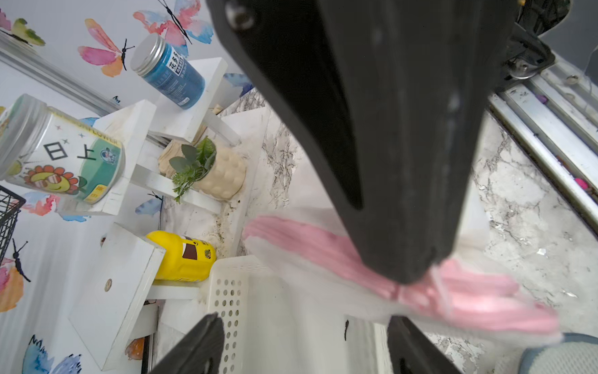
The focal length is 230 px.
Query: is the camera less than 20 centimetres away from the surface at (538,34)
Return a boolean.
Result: false
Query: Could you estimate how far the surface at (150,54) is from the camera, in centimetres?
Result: around 33.4 centimetres
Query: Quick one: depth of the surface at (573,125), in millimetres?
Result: around 274 millimetres
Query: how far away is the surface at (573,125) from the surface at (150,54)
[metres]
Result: around 0.560 metres
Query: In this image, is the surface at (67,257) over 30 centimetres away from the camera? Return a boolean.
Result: true
